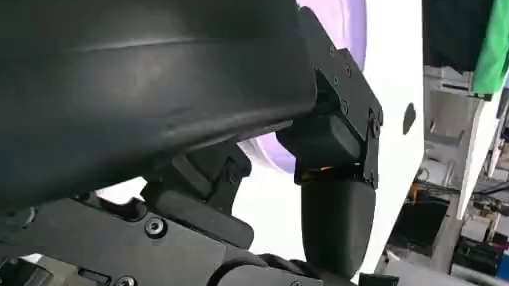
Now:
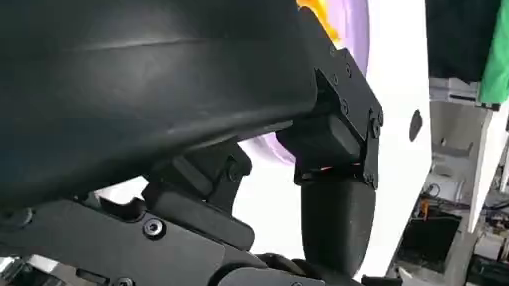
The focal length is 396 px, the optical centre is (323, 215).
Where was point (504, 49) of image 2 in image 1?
[498, 40]
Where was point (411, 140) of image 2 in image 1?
[404, 133]
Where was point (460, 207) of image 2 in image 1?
[448, 192]
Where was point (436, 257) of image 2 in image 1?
[424, 241]
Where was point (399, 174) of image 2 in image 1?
[392, 168]
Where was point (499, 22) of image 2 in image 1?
[494, 12]
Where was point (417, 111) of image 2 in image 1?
[411, 104]
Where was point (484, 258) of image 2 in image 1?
[470, 240]
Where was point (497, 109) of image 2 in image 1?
[489, 99]
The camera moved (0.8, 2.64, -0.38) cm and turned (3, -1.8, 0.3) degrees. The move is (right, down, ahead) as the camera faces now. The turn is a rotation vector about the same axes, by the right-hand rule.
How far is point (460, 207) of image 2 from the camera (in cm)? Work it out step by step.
Match in image 1: (448, 192)
Lens distortion: small
With the camera's turn undone = (448, 192) rotated by (-3, 1.8, -0.3) degrees = (462, 212)
Disparity in y = 212 - 207 = 5 px, too small to triangulate
Estimated depth ≈ 265.2 cm
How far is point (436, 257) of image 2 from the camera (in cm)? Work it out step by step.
Match in image 1: (424, 241)
Lens distortion: small
With the camera's turn undone = (424, 241) rotated by (-3, 1.8, -0.3) degrees = (438, 262)
Disparity in y = 262 - 257 = 5 px, too small to triangulate
Estimated depth ≈ 272.3 cm
